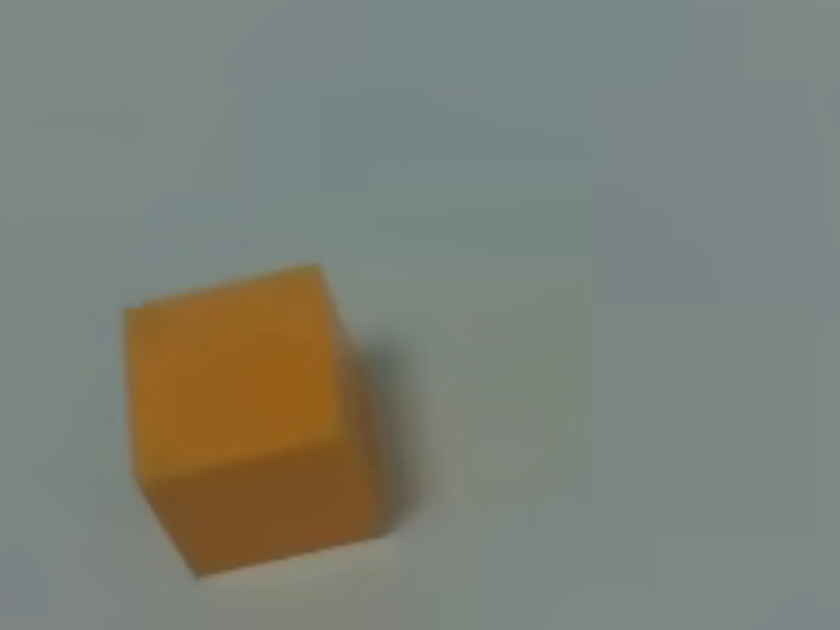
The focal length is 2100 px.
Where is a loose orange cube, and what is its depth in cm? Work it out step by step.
Location: (253, 421)
Opposite edges: (220, 287), (280, 557)
Size in pixels = √((280 - 220)² + (557 - 287)²) = 277 px
True size ≈ 5.3 cm
Depth = focal length × true size / size in pixels = 2100 × 5.3 / 277 = 40.2 cm
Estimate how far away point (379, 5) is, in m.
0.502
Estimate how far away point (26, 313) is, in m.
0.462
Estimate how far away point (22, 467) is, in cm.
43.5
